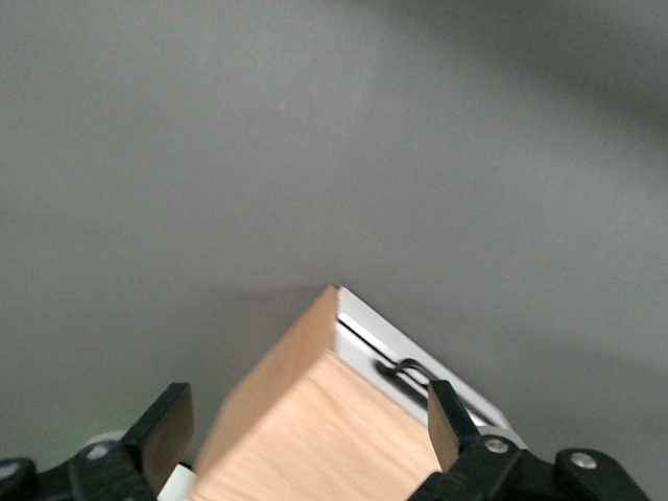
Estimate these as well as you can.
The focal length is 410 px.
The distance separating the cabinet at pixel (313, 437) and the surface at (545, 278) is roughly 40 cm.
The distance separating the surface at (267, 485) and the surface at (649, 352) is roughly 60 cm.
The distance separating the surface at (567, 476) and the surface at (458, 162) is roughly 50 cm.
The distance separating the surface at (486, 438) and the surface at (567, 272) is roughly 56 cm.
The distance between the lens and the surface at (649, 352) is 62 cm.
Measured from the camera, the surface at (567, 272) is 59 cm away.
